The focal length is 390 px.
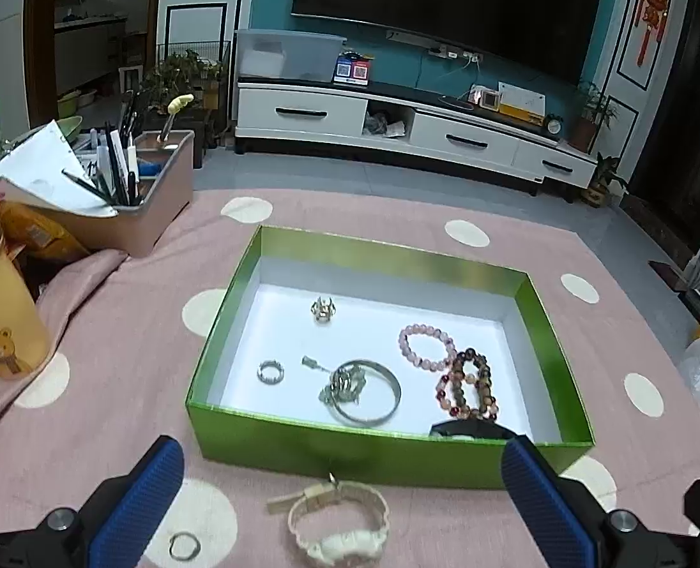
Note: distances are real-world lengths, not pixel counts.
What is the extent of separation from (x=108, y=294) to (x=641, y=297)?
2014mm

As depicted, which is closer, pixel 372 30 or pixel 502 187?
pixel 372 30

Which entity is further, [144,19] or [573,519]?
[144,19]

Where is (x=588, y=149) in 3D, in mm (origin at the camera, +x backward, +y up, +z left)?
(-2094, 912, -1529)

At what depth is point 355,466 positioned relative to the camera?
0.775ft

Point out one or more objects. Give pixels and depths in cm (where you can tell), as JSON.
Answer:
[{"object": "black band", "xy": [469, 428]}, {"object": "pink pen caddy", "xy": [136, 202], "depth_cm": 40.2}, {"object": "small ring", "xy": [270, 371]}, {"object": "silver bangle", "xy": [366, 397]}, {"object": "dark bead bracelet", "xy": [469, 383]}, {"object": "cream watch", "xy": [339, 525]}]

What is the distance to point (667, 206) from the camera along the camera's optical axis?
7.359 feet

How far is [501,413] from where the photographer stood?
0.32 m

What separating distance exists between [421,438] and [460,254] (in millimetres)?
361

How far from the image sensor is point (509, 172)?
2.00 metres

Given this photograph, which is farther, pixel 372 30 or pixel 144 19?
pixel 144 19

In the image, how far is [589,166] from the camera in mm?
2009

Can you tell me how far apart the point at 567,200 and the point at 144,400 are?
258.5 cm

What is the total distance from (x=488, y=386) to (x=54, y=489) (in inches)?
14.60

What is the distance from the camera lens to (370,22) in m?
1.69

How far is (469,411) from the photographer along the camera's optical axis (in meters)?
0.31

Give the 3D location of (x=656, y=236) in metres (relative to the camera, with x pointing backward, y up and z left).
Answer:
(-2.160, 0.408, -2.183)

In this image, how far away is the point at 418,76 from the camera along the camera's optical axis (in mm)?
1943
